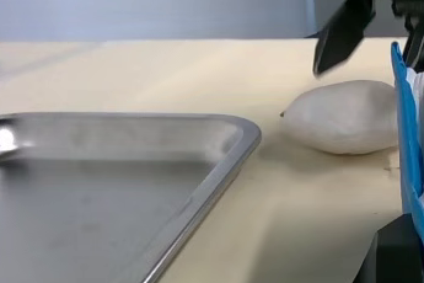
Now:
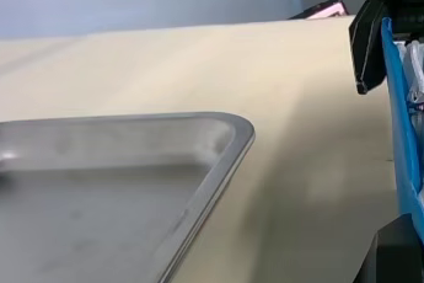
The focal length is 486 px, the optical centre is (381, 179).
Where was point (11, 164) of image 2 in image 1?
[28, 152]
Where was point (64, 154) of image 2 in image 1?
[78, 145]
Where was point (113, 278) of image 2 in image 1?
[117, 257]
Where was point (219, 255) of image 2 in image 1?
[219, 242]
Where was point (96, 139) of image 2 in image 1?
[110, 133]
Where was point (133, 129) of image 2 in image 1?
[146, 126]
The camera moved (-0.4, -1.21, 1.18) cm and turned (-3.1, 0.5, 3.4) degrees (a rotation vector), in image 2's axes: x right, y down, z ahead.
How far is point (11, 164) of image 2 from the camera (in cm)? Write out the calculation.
In image 1: (28, 152)
Lens distortion: too large to triangulate
Depth by eye: about 31.8 cm
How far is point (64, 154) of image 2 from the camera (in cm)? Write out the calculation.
In image 1: (78, 145)
Lens distortion: small
Corrected for the turn = (78, 145) rotated by (3.1, -0.5, -3.4) degrees = (68, 137)
Shift in y = 137 - 154 = -17 px
Pixels from centre = 137 - 179 = -42 px
Depth = (focal length * move down - pixels from centre * move ahead) / shift = (486 * (-1.21) - (-42) * 1.18) / (-17) = (-588.06 - (-49.56)) / (-17) = -538.5 / (-17) = 31.7 cm
